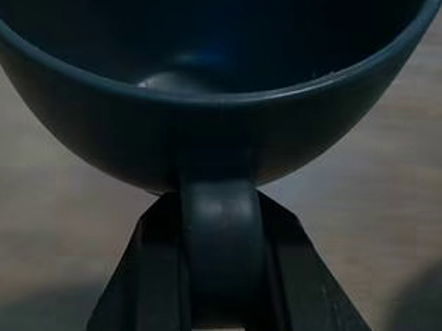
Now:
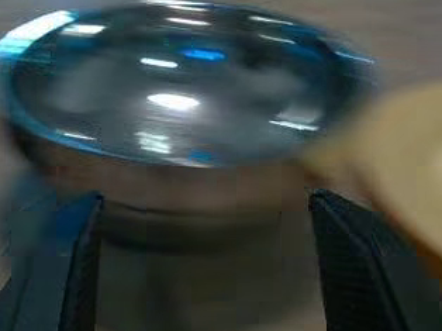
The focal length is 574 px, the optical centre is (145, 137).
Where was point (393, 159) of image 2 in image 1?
out of view
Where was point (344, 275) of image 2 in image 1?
on the gripper
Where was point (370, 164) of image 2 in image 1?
out of view
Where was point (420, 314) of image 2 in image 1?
on the gripper
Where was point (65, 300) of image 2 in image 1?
on the gripper
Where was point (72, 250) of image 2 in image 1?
on the gripper
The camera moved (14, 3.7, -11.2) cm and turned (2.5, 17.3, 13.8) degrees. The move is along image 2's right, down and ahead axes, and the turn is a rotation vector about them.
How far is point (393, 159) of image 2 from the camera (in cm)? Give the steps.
Same point in image 1: out of view, so can't triangulate
Estimated depth: about 26.6 cm
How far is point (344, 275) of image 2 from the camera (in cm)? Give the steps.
Same point in image 1: it moves with the camera, so can't triangulate
Estimated depth: about 8.7 cm
